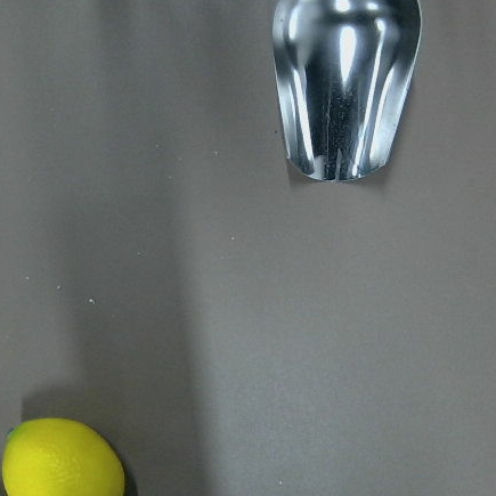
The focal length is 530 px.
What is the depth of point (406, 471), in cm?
38.2
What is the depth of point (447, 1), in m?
0.373
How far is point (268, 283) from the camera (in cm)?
38.4
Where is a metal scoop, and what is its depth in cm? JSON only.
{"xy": [347, 17], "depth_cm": 35.2}
